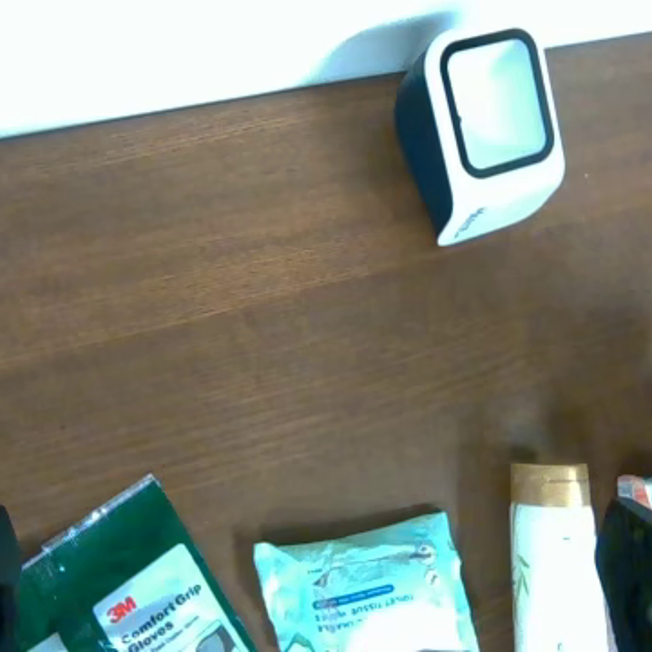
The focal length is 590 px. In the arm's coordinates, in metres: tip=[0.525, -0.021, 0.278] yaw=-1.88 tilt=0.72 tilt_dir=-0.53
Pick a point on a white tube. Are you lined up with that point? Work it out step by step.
White tube: at (560, 616)
Spot straight below the gripper: (224, 486)
Offset right in the picture ≈ 0.204 m
Offset up in the picture ≈ -0.077 m
Picture right, in the arm's axes = (cos(yaw), sin(yaw)) = (cos(-1.88), sin(-1.88)) = (-0.304, -0.953)
Picture up, in the arm's axes = (-sin(yaw), cos(yaw)) = (0.953, -0.304)
Move = offset right · picture right + offset up · picture up = 0.204 · (-0.304, -0.953) + (-0.077) · (0.953, -0.304) = (-0.135, -0.171) m
New position = tip + move = (0.525, -0.021) + (-0.135, -0.171) = (0.390, -0.192) m
Length of the move = √((-0.135)² + (-0.171)²) = 0.218 m
Lined up (within 0.02 m)? 0.218 ≥ 0.02, so no
